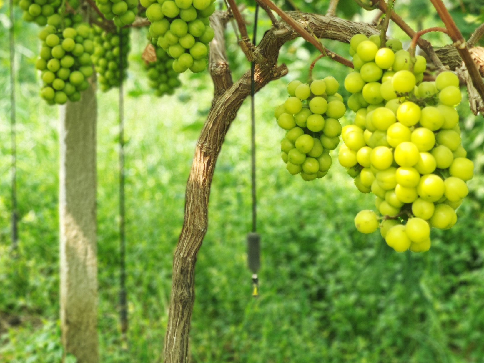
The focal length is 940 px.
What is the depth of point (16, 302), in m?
2.21
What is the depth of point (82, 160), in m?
1.81
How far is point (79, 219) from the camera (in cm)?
181.4
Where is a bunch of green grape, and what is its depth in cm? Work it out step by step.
Position in the image: (404, 144)
Edges: (377, 37), (422, 250)
Span in pixels = sqrt((422 - 377)**2 + (250 - 37)**2) = 218 px
Actual span ~ 22.3 cm
Distance from the camera = focal length * actual span / span in pixels = 940 * 22.3 / 218 = 96.2 cm
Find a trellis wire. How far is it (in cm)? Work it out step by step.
Position in the image: (123, 197)
Edges: (121, 28), (123, 334)
Span in pixels = sqrt((123 - 121)**2 + (334 - 28)**2) = 306 px
Actual span ~ 60.2 cm
Distance from the camera = focal length * actual span / span in pixels = 940 * 60.2 / 306 = 184.9 cm
